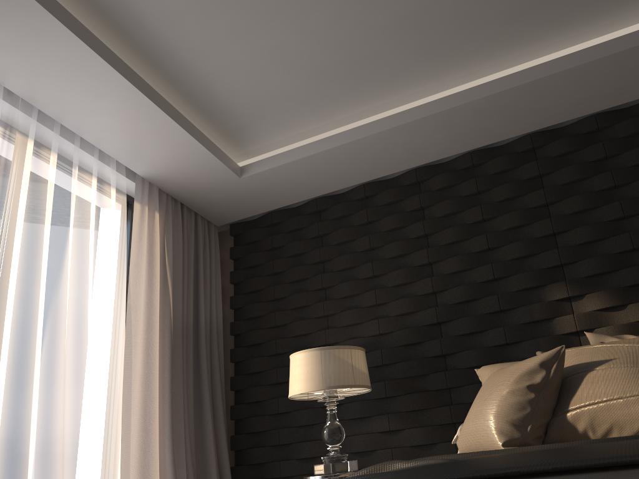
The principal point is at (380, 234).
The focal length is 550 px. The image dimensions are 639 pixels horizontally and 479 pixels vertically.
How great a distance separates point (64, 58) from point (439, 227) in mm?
2285

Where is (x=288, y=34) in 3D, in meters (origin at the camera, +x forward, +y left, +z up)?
(2.77, 0.46, 1.01)

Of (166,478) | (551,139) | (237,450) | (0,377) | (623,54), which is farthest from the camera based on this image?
(237,450)

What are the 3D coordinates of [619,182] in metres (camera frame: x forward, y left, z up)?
(3.23, -1.41, 0.30)

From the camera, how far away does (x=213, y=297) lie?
162 inches

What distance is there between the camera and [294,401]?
3694mm

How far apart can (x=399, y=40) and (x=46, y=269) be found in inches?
83.2

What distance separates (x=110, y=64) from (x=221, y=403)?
234 cm

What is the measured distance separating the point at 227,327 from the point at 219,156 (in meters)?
1.40

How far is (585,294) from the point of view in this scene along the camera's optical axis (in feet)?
10.3

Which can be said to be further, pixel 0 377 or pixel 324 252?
pixel 324 252

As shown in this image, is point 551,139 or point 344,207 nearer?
point 551,139

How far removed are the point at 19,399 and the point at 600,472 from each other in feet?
8.04

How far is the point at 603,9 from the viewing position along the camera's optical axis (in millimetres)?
2839

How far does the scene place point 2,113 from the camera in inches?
106

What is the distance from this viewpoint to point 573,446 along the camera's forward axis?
5.39 feet

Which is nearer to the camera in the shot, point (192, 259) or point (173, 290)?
point (173, 290)

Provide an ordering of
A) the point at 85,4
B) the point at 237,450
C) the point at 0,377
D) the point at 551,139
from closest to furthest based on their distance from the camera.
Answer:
1. the point at 0,377
2. the point at 85,4
3. the point at 551,139
4. the point at 237,450

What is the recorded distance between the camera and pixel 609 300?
3047 mm

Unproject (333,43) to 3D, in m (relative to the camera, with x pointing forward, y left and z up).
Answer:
(2.87, 0.24, 0.99)

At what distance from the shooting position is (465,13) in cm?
276

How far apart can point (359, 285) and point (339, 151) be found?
3.02 feet

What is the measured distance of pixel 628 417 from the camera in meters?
1.92
